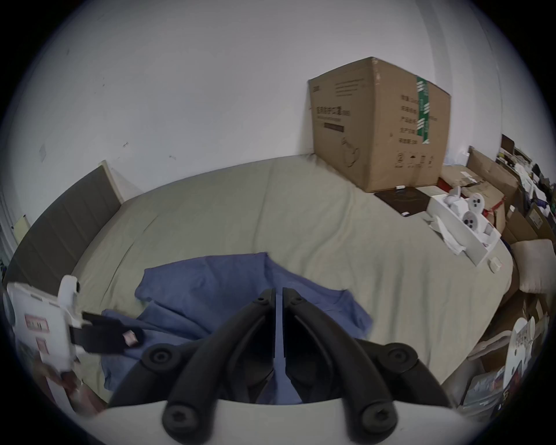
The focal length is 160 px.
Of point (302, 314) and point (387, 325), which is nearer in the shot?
point (302, 314)

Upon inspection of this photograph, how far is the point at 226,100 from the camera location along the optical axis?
748 mm

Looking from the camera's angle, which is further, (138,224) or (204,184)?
(204,184)

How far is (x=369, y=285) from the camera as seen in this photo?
277 mm

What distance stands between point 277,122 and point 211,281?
933 millimetres

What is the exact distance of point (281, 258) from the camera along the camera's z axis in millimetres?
362

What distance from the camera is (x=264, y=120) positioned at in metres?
0.86

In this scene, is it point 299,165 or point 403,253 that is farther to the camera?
point 299,165

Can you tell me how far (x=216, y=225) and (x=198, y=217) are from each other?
0.350ft

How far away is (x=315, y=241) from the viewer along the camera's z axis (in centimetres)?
39.1

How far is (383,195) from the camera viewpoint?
20.65 inches

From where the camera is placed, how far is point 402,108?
0.36 m

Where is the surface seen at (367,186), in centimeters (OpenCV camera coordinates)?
(33.6, -13.5, 54.9)

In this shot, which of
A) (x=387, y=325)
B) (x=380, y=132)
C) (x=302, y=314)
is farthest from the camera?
(x=380, y=132)

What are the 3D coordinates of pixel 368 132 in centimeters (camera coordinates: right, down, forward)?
(30.9, -30.8, 45.0)

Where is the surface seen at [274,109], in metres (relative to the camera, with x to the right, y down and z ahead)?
(-0.017, -0.674, 0.833)

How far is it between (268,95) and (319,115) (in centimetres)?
32.4

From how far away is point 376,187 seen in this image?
55.1 cm

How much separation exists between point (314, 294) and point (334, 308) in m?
0.05

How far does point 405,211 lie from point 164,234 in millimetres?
823

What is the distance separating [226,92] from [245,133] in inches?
11.01

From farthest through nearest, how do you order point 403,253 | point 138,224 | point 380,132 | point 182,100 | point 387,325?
point 182,100
point 138,224
point 380,132
point 403,253
point 387,325

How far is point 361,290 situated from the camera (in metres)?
0.27
